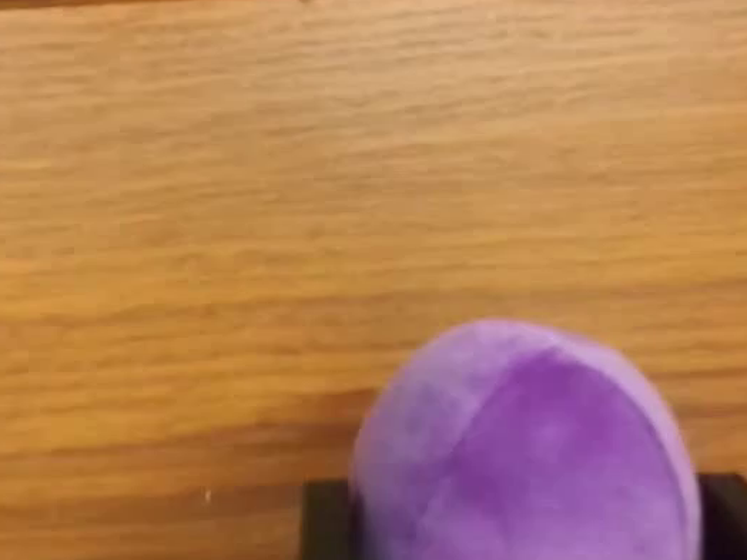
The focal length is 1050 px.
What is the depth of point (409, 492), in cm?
14.5
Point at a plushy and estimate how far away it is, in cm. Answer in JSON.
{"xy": [522, 462], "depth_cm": 14.3}
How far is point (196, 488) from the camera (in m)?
0.228
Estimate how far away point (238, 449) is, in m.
0.227
